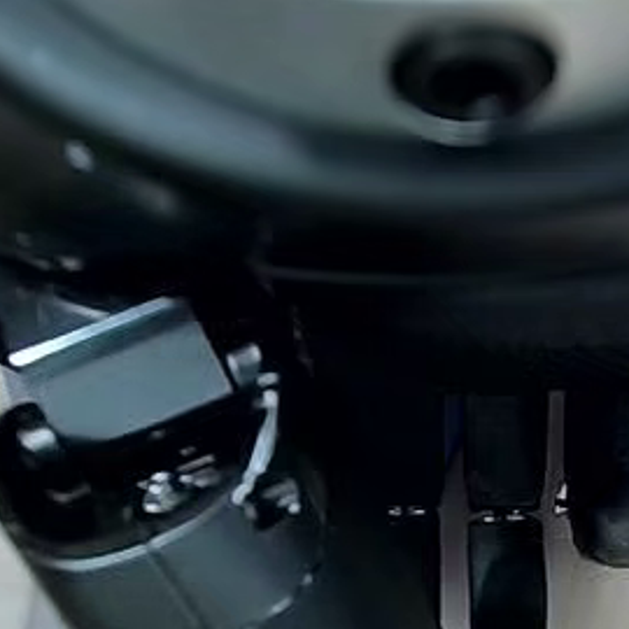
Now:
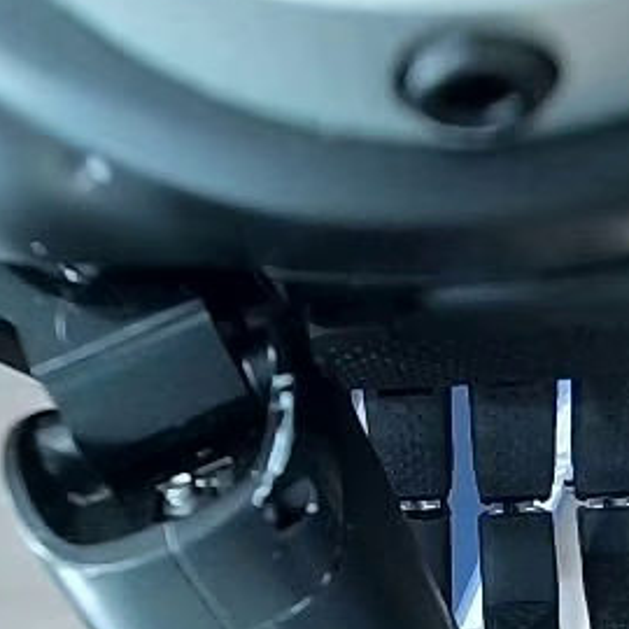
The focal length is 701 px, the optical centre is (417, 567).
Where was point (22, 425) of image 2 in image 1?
on the gripper
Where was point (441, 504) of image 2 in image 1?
moved
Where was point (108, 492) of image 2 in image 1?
on the gripper
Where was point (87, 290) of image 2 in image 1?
on the gripper
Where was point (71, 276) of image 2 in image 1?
on the gripper
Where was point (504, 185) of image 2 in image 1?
on the gripper
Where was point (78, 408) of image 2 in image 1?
on the gripper
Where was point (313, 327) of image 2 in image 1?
on the gripper
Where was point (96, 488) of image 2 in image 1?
on the gripper
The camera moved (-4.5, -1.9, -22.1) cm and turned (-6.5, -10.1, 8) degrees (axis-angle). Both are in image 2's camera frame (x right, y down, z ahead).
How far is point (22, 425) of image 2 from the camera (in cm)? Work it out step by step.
Same point in image 1: it moves with the camera, so can't triangulate
Estimated depth ≈ 6.3 cm
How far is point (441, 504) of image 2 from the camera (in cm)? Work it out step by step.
Same point in image 1: it moved, so can't triangulate
Estimated depth ≈ 15.0 cm
